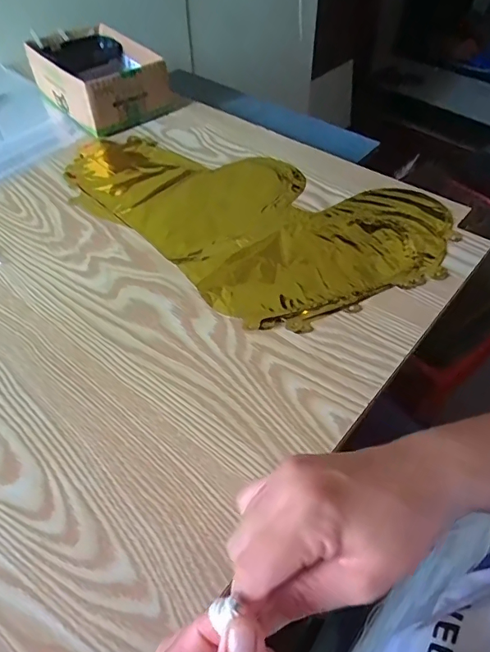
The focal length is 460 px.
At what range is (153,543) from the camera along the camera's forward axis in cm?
29.9

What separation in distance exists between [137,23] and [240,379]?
1017 mm

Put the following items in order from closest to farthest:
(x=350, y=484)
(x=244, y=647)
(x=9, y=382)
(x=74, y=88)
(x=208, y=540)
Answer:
(x=244, y=647)
(x=350, y=484)
(x=208, y=540)
(x=9, y=382)
(x=74, y=88)

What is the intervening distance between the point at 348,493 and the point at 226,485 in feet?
0.43

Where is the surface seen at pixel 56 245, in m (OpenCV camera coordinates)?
(-0.203, -0.086, 0.504)

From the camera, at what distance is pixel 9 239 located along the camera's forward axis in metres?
0.51

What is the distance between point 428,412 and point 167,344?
49.1cm

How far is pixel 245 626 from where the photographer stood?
19.3cm

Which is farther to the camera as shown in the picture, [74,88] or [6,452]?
[74,88]

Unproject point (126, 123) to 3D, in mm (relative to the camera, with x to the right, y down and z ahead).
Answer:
(-163, -280, 649)

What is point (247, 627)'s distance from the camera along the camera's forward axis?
7.57 inches

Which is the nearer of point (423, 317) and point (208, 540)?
point (208, 540)

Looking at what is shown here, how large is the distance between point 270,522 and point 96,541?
5.90 inches

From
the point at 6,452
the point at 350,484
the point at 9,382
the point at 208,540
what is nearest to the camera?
the point at 350,484

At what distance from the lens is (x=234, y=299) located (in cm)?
43.3

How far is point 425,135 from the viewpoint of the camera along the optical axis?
2394mm

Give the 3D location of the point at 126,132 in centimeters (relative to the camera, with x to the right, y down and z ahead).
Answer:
(-16.2, -26.6, 64.7)

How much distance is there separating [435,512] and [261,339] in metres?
0.22

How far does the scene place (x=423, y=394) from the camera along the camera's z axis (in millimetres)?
715

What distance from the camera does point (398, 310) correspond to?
421 mm

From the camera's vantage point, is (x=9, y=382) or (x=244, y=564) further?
(x=9, y=382)

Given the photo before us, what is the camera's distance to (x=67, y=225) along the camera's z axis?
52.5 cm

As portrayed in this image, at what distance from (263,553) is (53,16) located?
48.14 inches
